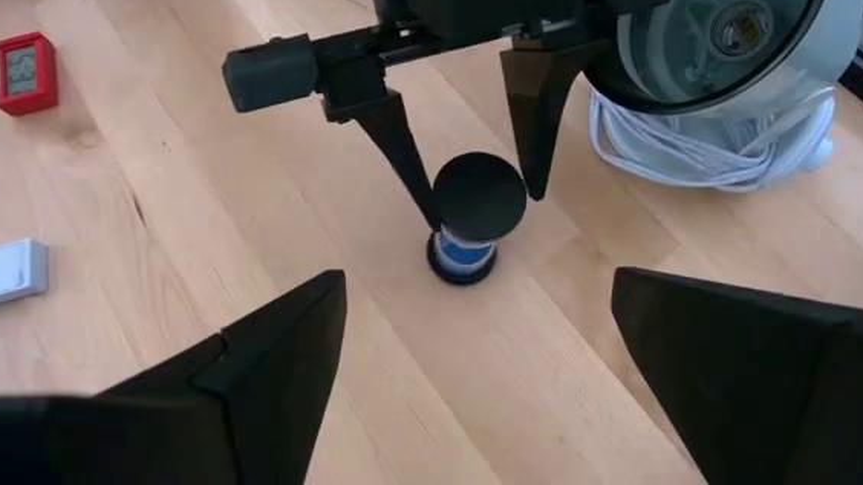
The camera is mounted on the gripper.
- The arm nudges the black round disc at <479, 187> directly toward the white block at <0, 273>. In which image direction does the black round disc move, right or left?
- left
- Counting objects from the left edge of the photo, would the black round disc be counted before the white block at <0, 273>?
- no
